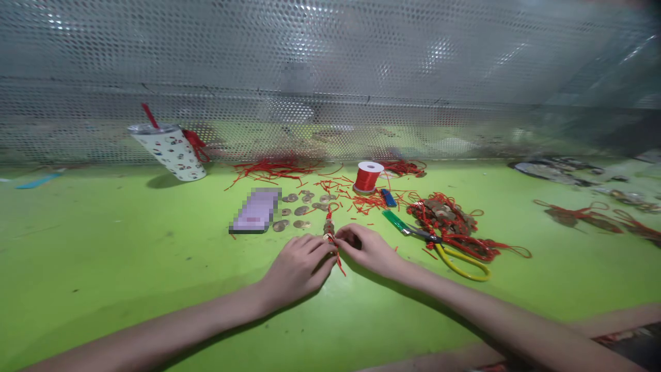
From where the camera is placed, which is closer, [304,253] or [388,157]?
[304,253]

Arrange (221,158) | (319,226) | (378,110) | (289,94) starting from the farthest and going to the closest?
(221,158), (378,110), (289,94), (319,226)

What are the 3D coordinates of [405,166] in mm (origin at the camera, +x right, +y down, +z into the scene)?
(265, -91, 598)

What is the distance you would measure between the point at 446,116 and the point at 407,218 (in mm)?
562

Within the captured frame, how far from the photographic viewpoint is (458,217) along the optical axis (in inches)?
15.27

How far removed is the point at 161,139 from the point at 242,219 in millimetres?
293

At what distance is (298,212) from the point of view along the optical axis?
38.9 centimetres

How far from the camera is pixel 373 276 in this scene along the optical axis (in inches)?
10.04

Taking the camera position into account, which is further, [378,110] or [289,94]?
[378,110]

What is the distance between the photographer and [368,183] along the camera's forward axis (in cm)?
46.3

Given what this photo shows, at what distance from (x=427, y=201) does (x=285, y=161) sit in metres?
0.477

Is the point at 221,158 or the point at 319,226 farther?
the point at 221,158

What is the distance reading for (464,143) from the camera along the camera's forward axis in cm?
85.6

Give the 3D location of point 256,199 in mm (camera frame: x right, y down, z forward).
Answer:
(-190, 44, 400)

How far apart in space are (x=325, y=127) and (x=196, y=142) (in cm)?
52.9

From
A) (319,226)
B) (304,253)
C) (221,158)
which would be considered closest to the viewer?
(304,253)

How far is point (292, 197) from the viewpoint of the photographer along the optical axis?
0.430 meters

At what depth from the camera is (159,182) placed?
1.494ft

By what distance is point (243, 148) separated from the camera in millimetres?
641

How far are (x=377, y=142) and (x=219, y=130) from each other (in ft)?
2.335

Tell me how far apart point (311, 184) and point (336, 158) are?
0.685 feet

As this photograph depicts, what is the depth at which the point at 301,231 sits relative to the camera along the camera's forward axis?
0.341 m

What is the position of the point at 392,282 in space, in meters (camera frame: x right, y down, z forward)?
(0.089, 0.191, 0.241)
